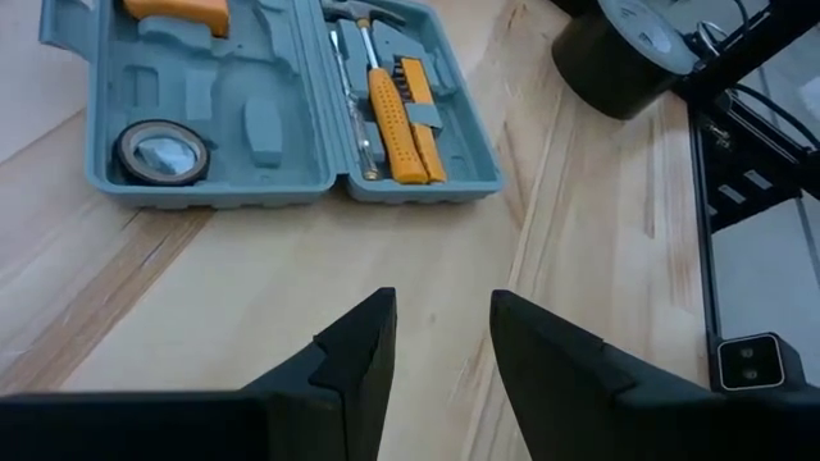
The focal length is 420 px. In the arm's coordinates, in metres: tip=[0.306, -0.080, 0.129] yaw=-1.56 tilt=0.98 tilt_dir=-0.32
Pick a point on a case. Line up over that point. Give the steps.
Case: pixel (246, 87)
Spot straight below the gripper: (319, 396)
Gap right in the image: about -0.074 m
Gap up in the image: about 0.176 m
Image right, in the arm's axes = (cos(yaw), sin(yaw)) = (cos(-1.56), sin(-1.56)) = (0.011, -1.000)
Image up, in the arm's axes = (-sin(yaw), cos(yaw)) = (1.000, 0.011)
Move = gap right * image right + gap up * image up = -0.074 * (0.011, -1.000) + 0.176 * (1.000, 0.011) = (0.175, 0.076) m
Target = tip + move = (0.306, -0.080) + (0.175, 0.076) = (0.481, -0.004) m
Length of the move = sqrt(0.175^2 + 0.076^2) = 0.191 m
Lined up already (within 0.02 m)? 0.191 >= 0.02, so no
